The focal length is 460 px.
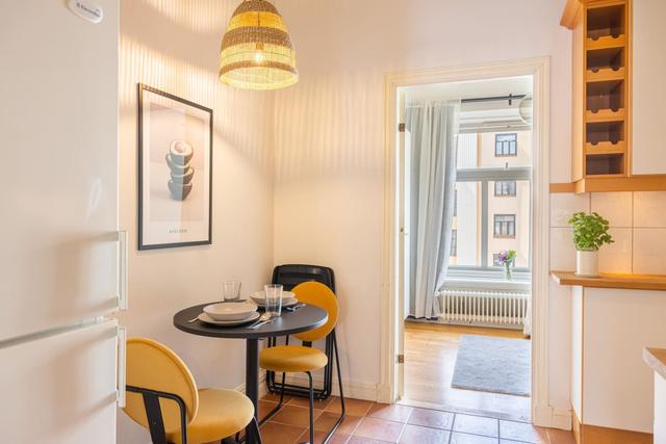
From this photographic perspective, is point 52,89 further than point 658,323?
No

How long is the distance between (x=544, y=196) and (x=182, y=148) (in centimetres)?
211

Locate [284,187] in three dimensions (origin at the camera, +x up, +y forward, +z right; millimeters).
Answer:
(253, 3391, -356)

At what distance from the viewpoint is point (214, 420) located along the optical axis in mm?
1756

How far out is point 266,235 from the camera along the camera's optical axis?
10.9ft

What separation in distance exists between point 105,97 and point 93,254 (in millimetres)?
392

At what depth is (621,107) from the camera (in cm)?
249

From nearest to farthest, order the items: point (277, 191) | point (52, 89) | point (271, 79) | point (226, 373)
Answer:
1. point (52, 89)
2. point (271, 79)
3. point (226, 373)
4. point (277, 191)

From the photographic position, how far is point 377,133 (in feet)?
10.3

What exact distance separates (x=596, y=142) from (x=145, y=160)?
8.12ft

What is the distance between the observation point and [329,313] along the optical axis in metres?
2.87

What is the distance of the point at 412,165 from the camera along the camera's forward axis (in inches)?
213

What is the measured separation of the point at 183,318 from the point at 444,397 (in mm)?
2010

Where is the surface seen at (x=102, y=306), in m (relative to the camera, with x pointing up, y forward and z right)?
(-0.21, 1.16, -0.58)

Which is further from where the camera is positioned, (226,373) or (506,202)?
(506,202)

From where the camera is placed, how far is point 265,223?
10.9 feet

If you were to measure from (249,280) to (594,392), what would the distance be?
6.89 ft

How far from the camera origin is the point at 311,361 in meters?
2.58

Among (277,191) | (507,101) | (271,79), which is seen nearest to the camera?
(271,79)

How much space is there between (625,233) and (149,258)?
8.54 feet

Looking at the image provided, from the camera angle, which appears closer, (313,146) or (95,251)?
(95,251)

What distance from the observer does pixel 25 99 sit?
953 mm

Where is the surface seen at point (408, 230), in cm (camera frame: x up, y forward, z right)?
(-9, 523, 86)
